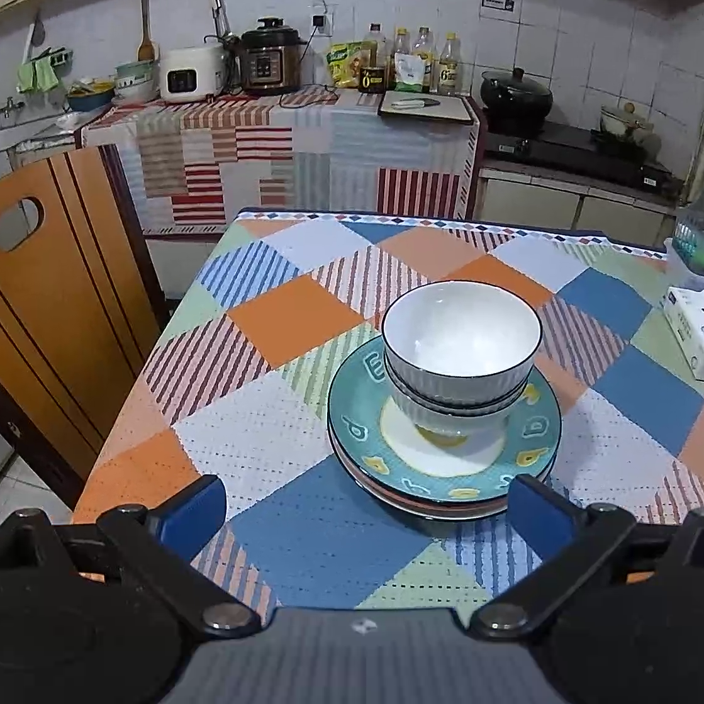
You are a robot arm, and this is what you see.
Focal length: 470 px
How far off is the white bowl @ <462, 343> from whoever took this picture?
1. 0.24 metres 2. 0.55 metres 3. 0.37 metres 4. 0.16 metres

3

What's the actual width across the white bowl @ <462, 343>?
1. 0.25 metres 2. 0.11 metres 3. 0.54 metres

2

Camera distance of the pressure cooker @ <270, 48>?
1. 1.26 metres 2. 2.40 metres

1

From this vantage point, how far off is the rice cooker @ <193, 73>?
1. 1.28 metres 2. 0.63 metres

1

